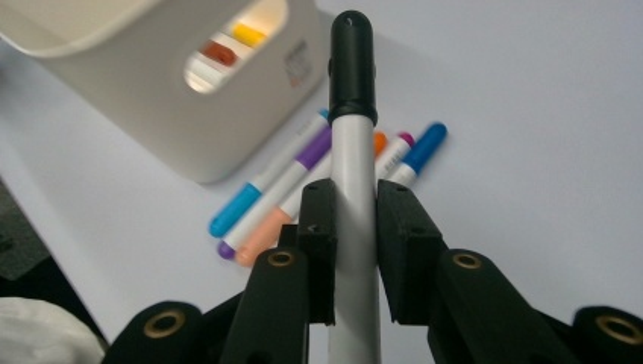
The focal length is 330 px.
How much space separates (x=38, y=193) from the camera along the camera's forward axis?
0.31m

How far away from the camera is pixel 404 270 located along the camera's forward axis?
73 mm

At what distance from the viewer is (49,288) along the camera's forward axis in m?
0.38

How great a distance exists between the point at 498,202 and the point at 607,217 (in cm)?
6.4

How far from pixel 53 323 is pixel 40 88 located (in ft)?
0.88

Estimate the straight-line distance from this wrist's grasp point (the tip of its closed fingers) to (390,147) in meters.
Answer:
0.15

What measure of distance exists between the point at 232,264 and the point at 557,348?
8.72 inches

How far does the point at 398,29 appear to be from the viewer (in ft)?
1.06

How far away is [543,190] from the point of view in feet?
0.74

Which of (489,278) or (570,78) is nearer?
(489,278)

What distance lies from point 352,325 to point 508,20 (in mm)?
332

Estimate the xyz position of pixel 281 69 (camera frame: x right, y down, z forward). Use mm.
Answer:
(-30, -83, 243)

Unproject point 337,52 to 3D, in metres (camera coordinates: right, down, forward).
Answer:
(0.006, -0.052, 0.133)

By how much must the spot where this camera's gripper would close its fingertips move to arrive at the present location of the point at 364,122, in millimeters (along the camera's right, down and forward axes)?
(6, -27, 1)

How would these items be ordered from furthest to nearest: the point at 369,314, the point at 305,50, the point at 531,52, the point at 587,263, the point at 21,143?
1. the point at 21,143
2. the point at 531,52
3. the point at 305,50
4. the point at 587,263
5. the point at 369,314

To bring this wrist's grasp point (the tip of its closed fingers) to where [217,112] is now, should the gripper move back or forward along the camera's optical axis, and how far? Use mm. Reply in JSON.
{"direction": "forward", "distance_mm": 107}

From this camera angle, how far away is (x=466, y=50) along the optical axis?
0.30 m

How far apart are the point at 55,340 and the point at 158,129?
293mm

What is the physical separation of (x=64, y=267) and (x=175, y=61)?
20.8cm

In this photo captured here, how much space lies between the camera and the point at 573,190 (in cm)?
22.2

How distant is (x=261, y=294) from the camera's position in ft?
0.19

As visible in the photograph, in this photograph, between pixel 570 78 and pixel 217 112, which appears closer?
pixel 217 112

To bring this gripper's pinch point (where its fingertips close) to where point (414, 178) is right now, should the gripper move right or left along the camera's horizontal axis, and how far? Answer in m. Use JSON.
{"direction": "right", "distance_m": 0.058}

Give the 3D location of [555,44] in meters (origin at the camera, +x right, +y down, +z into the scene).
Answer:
(0.201, -0.118, 0.281)

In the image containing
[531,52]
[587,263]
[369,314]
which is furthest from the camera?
[531,52]

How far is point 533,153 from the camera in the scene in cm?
24.0

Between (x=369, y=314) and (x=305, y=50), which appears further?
(x=305, y=50)
